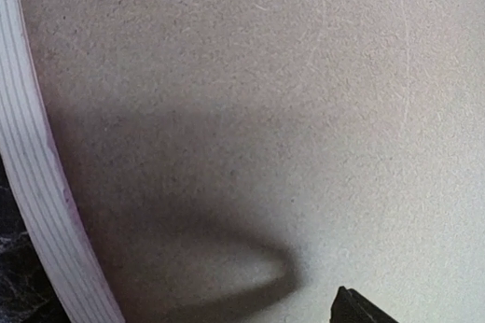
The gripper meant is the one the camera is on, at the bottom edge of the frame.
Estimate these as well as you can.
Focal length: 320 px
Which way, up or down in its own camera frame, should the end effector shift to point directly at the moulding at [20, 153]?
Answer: To face the moulding at [20, 153] head-on, the arm should shift in its camera frame up.
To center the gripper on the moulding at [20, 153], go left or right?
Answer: To grasp the moulding at [20, 153], the jaws have to slide left.
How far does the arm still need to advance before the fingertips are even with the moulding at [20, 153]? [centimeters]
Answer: The approach depth from the fingertips to the moulding at [20, 153] is about 0.8 cm.
